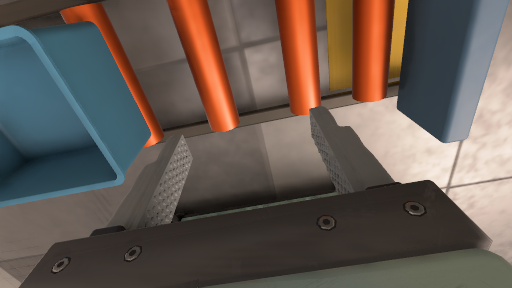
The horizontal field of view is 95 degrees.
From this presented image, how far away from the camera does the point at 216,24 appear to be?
17.93 inches

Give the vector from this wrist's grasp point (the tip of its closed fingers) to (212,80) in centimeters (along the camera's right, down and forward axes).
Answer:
(-6.8, -10.0, 24.4)

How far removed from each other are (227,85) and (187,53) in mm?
82

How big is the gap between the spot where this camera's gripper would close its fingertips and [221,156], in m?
0.47

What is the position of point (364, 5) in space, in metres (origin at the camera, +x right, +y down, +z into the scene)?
(0.161, -0.206, 0.353)

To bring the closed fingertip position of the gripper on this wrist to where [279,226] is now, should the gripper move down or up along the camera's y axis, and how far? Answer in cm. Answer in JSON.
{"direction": "down", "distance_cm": 2.7}

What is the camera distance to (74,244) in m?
0.07

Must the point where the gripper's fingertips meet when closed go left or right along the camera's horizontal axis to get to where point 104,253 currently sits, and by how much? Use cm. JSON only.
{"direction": "left", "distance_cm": 3.6}

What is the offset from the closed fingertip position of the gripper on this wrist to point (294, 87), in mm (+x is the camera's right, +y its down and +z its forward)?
(72, -92, 261)

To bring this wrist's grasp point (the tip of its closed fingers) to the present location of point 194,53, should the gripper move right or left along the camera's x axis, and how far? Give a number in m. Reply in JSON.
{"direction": "left", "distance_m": 0.092}

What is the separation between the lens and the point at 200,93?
0.42 metres

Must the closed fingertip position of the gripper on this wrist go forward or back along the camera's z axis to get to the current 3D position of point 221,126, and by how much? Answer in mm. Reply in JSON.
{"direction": "forward", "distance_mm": 289}

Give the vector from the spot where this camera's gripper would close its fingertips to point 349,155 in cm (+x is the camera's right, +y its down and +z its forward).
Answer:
(4.3, 1.1, -5.6)

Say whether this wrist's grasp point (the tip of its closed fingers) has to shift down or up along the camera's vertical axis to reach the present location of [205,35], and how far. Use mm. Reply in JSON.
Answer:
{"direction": "up", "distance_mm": 161}

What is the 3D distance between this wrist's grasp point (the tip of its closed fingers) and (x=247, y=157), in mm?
469

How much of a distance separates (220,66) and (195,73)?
43mm

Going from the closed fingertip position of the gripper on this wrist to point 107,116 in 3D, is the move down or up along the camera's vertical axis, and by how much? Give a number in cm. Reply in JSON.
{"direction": "up", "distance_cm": 3.2}

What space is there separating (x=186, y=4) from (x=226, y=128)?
8.07 inches

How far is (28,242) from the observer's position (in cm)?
77.2

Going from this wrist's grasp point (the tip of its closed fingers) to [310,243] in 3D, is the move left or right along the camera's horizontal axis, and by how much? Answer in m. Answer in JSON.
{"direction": "right", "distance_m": 0.018}
